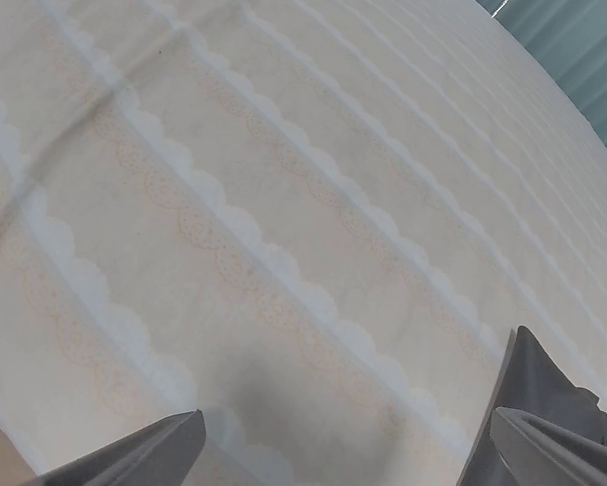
Query: Identify whichever of pixel <345, 204> and pixel <526, 72> lies farther from the camera.
Result: pixel <526, 72>
Query: Pixel <135, 270> and pixel <566, 311>: which of them is farther from the lens?
Result: pixel <566, 311>
Query: I'd like the distance from the camera to pixel <495, 51>. (Unit: centimeters) Roughly is fine.
Result: 59 centimeters
Query: is pixel <407, 285> behind pixel <161, 238> depth-wise
Write 1 for yes and 0 for no.
Result: 1
